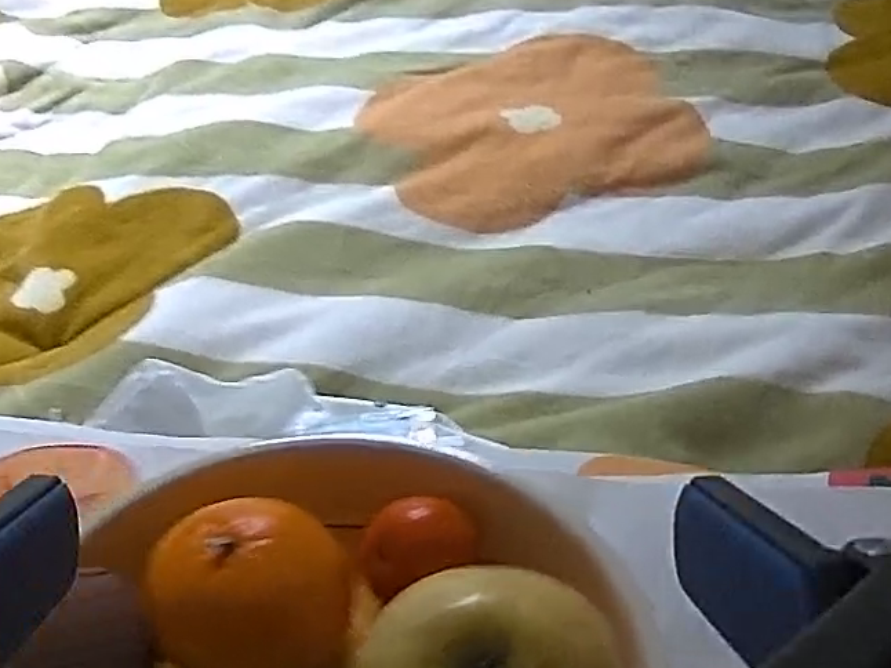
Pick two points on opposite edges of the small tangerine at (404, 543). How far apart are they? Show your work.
Actual span ≈ 3.5 cm
Edges: (361, 564), (470, 514)
Apparent span = √((470 - 361)² + (564 - 514)²) = 120 px
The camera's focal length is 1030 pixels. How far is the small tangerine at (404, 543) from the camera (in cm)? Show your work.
Depth = focal length × actual span / apparent span = 1030 × 3.5 / 120 = 30.0 cm
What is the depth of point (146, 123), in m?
0.945
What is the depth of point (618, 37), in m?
0.923
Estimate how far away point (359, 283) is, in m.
0.719
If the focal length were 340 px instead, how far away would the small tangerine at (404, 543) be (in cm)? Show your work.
Depth = focal length × actual span / apparent span = 340 × 3.5 / 120 = 9.9 cm
